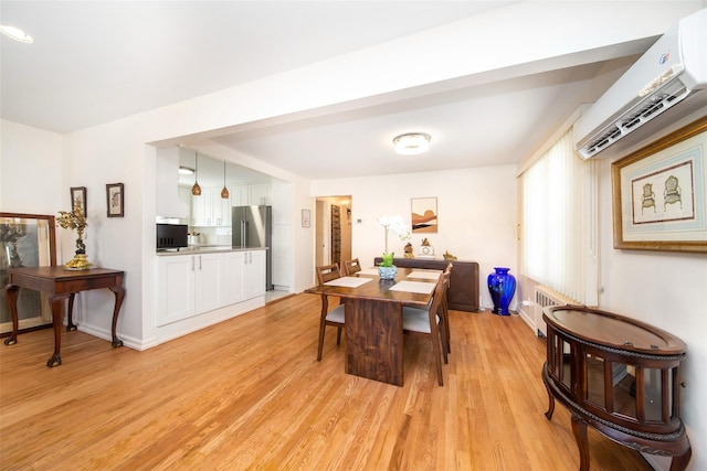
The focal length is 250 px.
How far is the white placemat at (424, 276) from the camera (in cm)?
285.4
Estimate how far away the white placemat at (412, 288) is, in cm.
218.2
